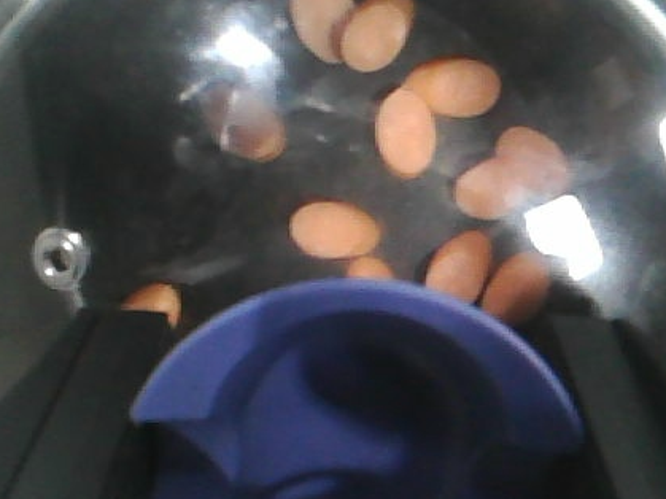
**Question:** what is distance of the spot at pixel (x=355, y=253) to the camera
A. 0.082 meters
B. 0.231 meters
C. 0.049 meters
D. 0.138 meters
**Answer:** B. 0.231 meters

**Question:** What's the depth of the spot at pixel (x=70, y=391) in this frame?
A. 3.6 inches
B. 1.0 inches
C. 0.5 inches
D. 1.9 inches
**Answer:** A. 3.6 inches

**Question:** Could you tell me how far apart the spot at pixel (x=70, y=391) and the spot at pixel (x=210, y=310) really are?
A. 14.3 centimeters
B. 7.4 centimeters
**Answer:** A. 14.3 centimeters

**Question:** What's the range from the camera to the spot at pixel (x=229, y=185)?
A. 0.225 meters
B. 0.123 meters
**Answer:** A. 0.225 meters

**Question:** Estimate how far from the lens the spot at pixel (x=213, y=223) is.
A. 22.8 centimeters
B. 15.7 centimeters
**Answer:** A. 22.8 centimeters

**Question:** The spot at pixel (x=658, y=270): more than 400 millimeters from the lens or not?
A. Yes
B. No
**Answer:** B. No

